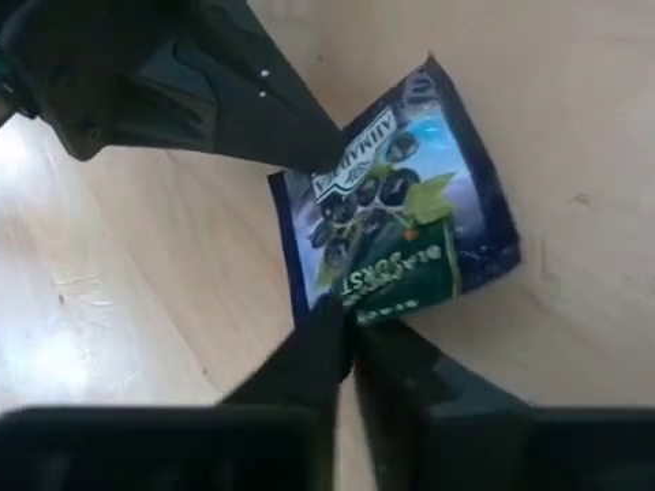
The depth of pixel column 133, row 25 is 101 mm.
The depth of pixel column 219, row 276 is 150 mm.
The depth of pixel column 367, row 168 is 114 mm.
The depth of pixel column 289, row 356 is 72 mm.
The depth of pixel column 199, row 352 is 146 mm.
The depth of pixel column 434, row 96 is 108 mm.
